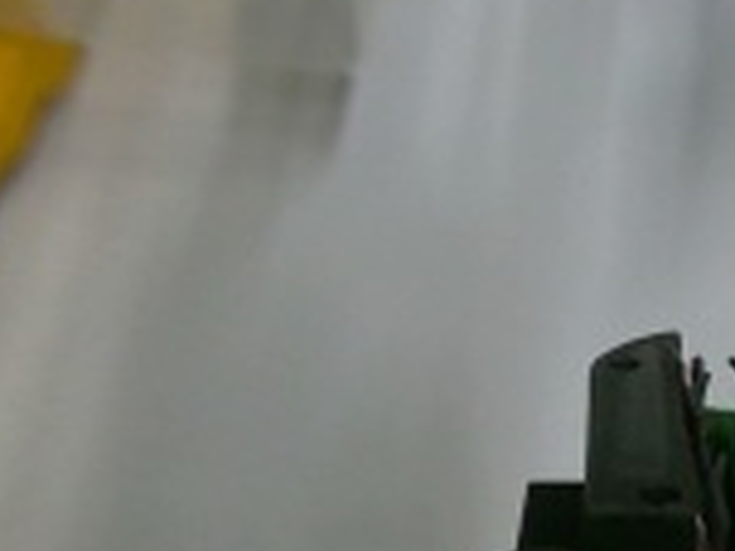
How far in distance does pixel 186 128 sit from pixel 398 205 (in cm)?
5.8

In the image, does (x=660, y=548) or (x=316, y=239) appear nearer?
(x=660, y=548)

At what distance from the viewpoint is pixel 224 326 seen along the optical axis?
0.254 metres

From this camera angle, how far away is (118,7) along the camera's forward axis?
252 millimetres

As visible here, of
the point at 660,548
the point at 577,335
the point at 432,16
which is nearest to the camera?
the point at 660,548

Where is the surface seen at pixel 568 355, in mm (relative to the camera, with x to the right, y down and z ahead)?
(46, 18, 240)

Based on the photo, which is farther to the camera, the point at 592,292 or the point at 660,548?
the point at 592,292

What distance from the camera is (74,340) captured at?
10.12 inches

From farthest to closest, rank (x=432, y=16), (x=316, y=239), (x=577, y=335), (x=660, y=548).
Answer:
(x=432, y=16)
(x=316, y=239)
(x=577, y=335)
(x=660, y=548)

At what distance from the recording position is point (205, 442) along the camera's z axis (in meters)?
0.241

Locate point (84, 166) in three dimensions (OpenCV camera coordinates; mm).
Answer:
(-65, -25, 280)

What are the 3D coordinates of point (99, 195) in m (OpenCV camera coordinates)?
(-0.061, -0.018, 0.276)

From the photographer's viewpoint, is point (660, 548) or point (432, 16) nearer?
point (660, 548)

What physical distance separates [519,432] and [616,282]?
0.045m

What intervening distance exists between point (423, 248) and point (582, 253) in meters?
0.038

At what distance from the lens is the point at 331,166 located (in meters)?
0.273

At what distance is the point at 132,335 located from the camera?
10.07 inches

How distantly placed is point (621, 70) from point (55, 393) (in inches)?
6.25

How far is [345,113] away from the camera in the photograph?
0.280 m

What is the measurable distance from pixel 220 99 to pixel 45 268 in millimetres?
60

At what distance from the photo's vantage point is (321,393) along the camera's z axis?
0.243 m

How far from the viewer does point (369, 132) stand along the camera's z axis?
0.907 feet
